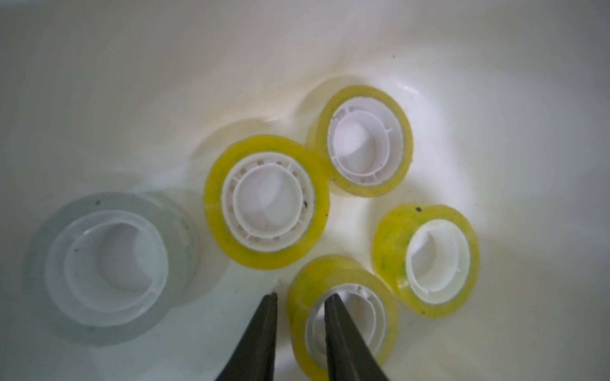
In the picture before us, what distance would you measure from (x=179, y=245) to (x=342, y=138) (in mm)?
84

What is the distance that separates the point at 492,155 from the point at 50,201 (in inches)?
8.19

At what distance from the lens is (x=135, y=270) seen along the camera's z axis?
3.42 inches

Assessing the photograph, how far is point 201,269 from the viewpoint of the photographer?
0.09 metres

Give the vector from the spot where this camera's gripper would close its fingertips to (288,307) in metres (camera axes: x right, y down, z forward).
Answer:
(-0.006, 0.002, 0.002)

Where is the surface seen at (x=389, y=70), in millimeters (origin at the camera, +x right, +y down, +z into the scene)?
(45, -55, 109)

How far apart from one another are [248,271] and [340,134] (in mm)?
73

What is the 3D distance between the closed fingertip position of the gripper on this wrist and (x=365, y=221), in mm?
48

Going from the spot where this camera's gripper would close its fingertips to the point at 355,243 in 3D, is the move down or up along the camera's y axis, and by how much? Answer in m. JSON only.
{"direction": "up", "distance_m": 0.024}

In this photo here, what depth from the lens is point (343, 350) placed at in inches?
2.56

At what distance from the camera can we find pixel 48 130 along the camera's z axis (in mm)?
79

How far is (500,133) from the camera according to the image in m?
0.12

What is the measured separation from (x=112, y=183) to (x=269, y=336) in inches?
3.17

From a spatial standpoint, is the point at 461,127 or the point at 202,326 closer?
the point at 202,326

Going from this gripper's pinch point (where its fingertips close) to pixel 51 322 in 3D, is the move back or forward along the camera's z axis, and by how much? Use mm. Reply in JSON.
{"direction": "back", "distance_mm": 20}

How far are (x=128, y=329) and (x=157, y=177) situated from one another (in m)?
0.06

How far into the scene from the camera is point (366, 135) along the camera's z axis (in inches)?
4.22

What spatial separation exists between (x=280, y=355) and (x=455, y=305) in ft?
0.29

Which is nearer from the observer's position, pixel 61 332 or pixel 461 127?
pixel 61 332

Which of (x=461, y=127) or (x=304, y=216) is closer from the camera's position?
(x=304, y=216)

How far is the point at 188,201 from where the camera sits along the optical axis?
0.297 feet

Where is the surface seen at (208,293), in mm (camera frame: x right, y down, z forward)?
(-40, 44, 92)

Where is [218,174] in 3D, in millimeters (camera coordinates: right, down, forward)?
(-35, -4, 90)

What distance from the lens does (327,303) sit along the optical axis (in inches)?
3.44

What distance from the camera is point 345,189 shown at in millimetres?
100
